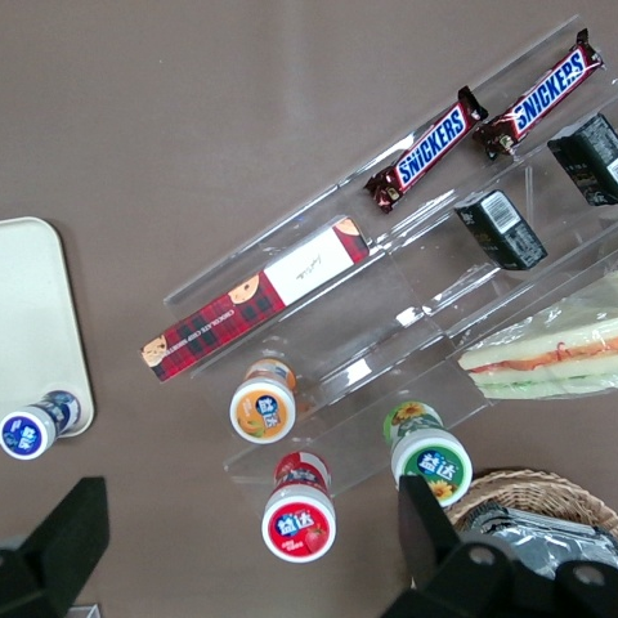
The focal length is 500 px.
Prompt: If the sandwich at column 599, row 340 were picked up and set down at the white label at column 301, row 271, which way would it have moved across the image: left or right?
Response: left

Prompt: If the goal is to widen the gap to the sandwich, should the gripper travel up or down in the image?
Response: down

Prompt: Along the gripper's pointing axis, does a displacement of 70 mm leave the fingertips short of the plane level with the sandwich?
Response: yep

